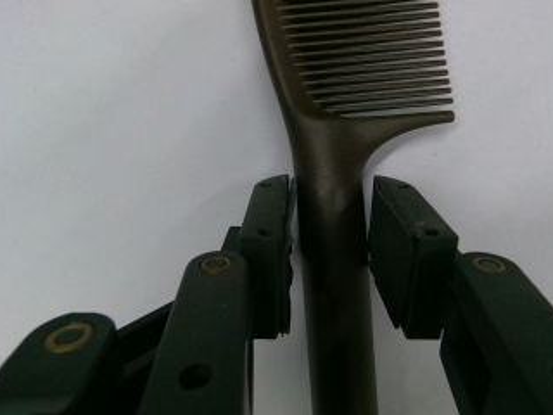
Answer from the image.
The point at <365, 99> is at a depth of 9 cm.
The actual distance between the point at <71, 236> and the dark brown plastic comb near <346, 130> is close to 10 cm.
The image puts the dark brown plastic comb near <346, 130> at a depth of 9 cm.
Weighing the point at <462, 80> against the point at <265, 310> for camera distance, the nearer is the point at <265, 310>.
